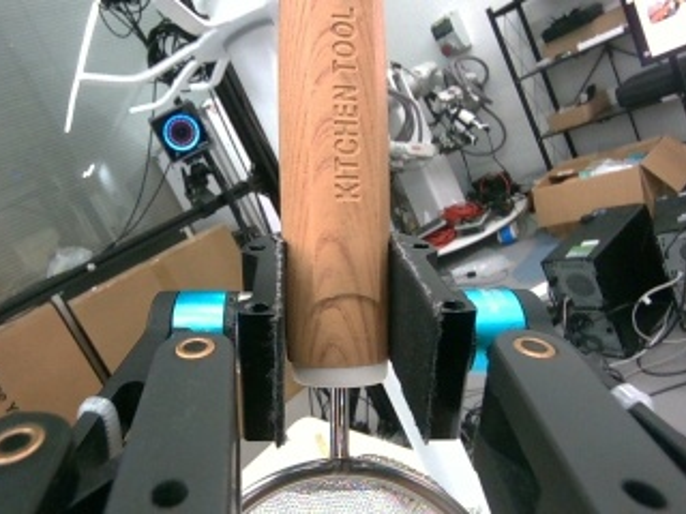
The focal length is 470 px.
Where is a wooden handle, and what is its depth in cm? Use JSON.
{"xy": [333, 110], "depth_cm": 9.7}
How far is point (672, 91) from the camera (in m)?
2.104
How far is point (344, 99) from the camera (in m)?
0.097
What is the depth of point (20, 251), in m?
2.457
